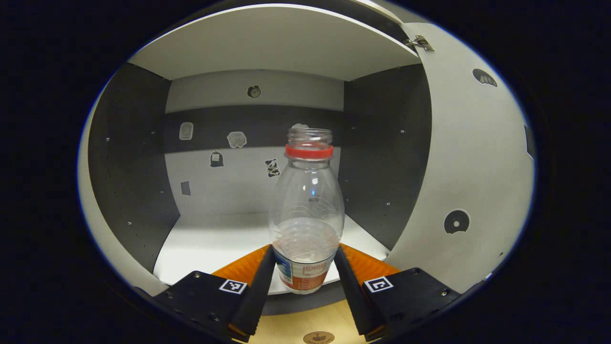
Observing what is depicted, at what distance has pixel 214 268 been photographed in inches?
7.67

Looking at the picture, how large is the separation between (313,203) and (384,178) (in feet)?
0.792

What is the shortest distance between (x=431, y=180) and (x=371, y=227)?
0.205 m

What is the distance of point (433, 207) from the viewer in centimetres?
16.5

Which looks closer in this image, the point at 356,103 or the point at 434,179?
the point at 434,179

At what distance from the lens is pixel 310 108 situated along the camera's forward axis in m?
0.367

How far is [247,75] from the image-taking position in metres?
0.287

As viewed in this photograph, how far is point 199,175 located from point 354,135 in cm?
41.7

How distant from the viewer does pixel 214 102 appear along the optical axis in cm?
28.5

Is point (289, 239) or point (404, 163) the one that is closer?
point (289, 239)

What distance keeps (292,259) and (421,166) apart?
236 mm

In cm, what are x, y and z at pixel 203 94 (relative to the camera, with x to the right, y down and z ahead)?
(-25.1, -22.8, 26.5)

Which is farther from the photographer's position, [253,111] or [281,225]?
[253,111]

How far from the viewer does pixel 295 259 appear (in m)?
0.105

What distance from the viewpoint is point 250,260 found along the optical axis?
0.344 ft

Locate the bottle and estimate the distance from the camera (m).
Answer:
(306, 210), 0.102 m

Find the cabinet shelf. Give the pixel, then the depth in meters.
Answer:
(210, 243), 0.258 meters

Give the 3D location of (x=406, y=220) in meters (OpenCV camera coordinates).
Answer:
(0.184, 0.093, 0.220)

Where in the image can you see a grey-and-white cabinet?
[258,52]

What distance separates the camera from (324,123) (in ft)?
1.287
